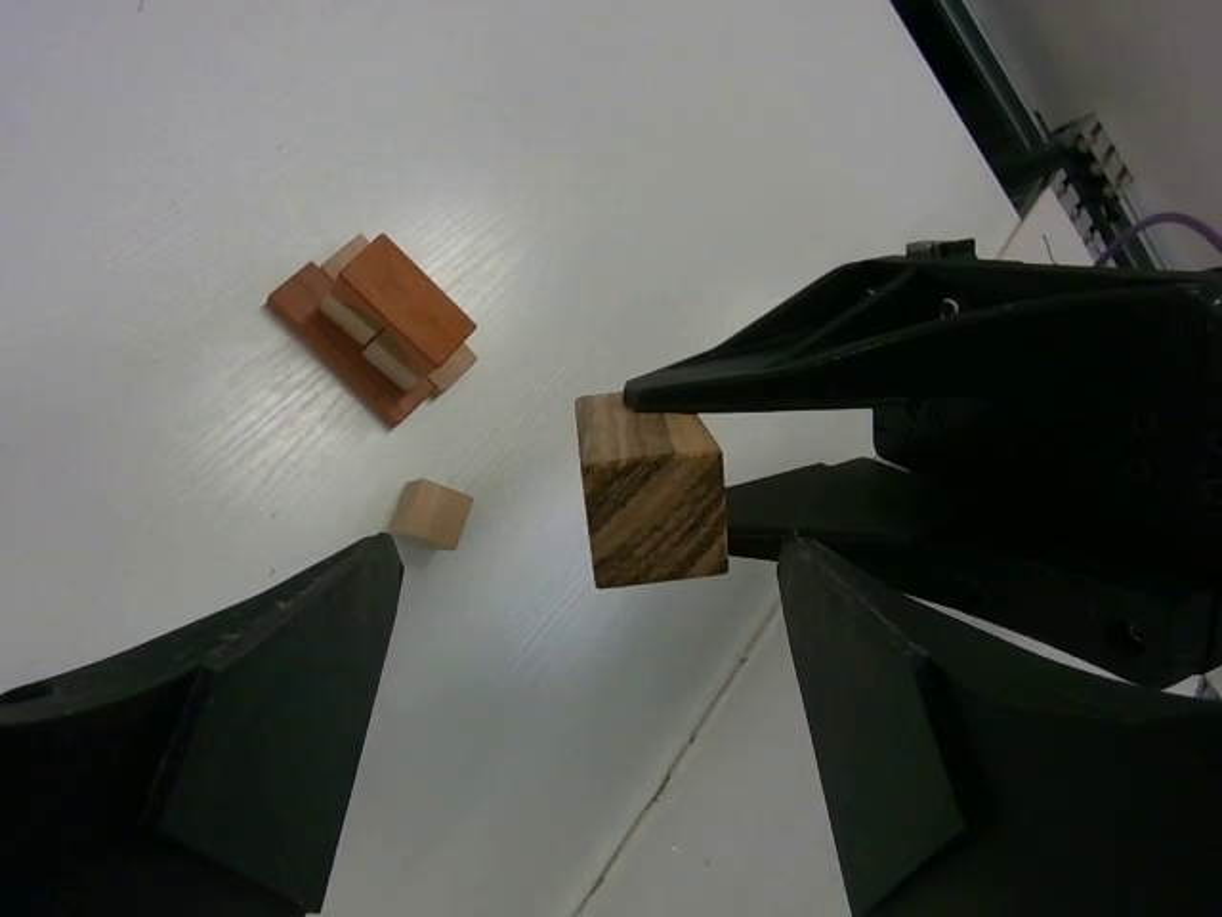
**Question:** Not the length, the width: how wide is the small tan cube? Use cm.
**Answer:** 3.6

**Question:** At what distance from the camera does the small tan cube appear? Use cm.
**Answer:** 38.0

